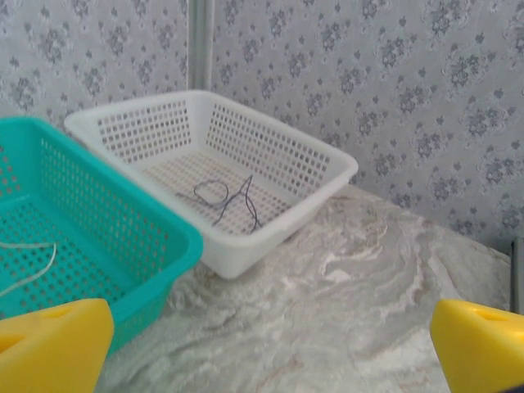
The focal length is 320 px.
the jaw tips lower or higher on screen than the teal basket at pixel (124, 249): lower
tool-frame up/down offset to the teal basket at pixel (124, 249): down by 131 millimetres
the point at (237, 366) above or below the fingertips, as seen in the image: below
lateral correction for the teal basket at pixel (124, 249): left by 159 millimetres
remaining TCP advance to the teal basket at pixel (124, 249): 221 millimetres
